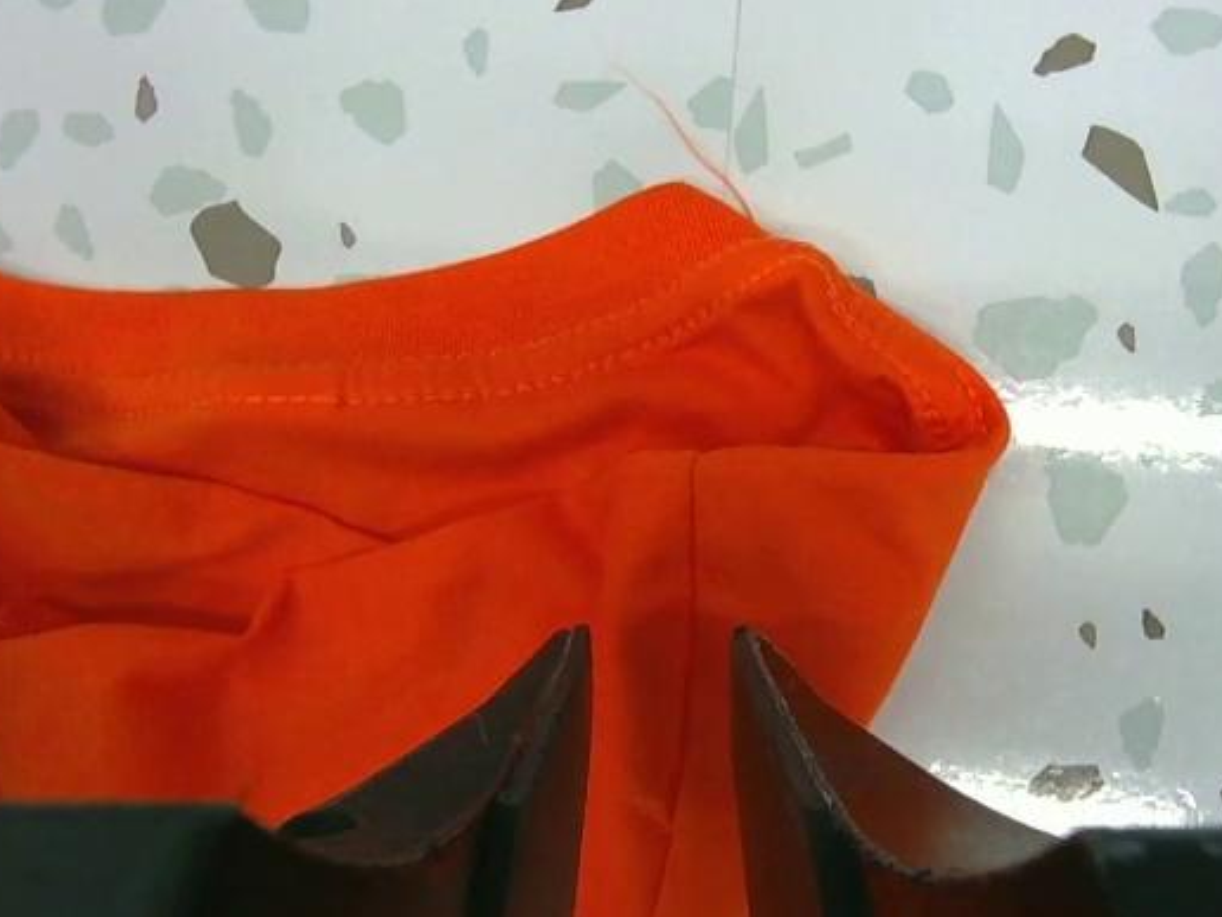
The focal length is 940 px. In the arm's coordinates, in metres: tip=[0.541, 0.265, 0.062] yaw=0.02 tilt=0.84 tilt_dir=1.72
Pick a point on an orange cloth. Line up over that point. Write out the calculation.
Orange cloth: at (223, 543)
Where the gripper would land: (672, 636)
Gap right in the picture ≈ -0.094 m
Gap up in the picture ≈ 0.016 m
Picture right, in the arm's axes = (cos(yaw), sin(yaw)) = (cos(0.02), sin(0.02)) = (1.000, 0.020)
Picture up, in the arm's axes = (-sin(yaw), cos(yaw)) = (-0.020, 1.000)
Move = gap right * picture right + gap up * picture up = -0.094 * (1.000, 0.020) + 0.016 * (-0.020, 1.000) = (-0.094, 0.014) m
Goal = tip + move = (0.541, 0.265) + (-0.094, 0.014) = (0.447, 0.279) m
Length of the move = sqrt((-0.094)^2 + 0.014^2) = 0.095 m
Lined up already (within 0.02 m)? 0.095 >= 0.02, so no
